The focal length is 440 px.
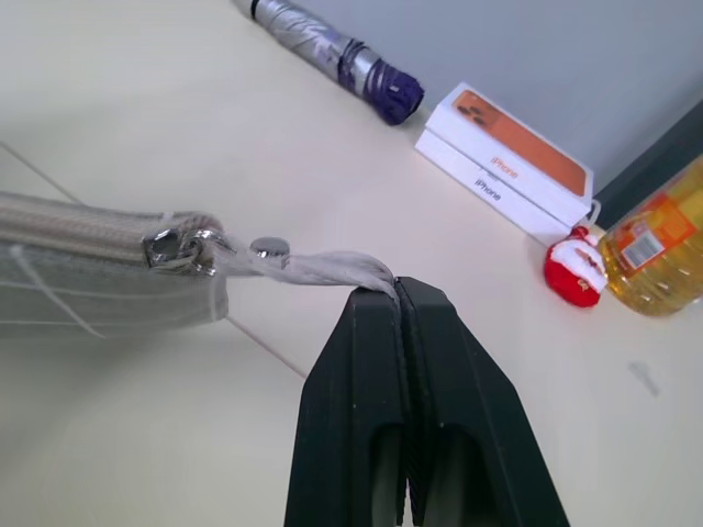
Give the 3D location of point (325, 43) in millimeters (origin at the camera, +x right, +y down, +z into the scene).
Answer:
(-24, -250, 490)

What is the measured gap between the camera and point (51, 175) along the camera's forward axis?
0.273m

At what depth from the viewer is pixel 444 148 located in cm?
46.2

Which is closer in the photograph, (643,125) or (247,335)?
(247,335)

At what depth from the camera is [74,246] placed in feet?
0.328

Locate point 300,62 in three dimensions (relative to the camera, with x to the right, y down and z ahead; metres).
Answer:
(-0.055, -0.237, 0.508)

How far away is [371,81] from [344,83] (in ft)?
0.130

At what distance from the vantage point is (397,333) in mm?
76

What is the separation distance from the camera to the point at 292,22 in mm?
502

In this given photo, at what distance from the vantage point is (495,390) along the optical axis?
0.064m

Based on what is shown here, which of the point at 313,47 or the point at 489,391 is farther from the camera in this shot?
the point at 313,47

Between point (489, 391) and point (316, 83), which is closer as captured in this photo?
point (489, 391)

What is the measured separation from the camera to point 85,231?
9.8 centimetres

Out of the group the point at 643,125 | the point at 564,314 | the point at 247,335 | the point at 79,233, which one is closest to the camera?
the point at 79,233

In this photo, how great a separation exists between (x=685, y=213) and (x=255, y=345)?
40.4 centimetres

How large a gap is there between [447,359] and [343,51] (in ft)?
1.602

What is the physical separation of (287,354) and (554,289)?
27.8cm

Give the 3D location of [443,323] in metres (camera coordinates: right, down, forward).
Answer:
(0.016, 0.010, 0.074)

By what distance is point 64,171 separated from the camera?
0.279 m

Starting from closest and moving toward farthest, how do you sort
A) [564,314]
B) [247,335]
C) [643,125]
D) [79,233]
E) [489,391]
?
[489,391]
[79,233]
[247,335]
[564,314]
[643,125]

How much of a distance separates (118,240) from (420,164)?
404 millimetres

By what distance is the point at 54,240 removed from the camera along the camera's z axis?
10.3 cm

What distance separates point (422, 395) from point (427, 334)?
1.2 centimetres
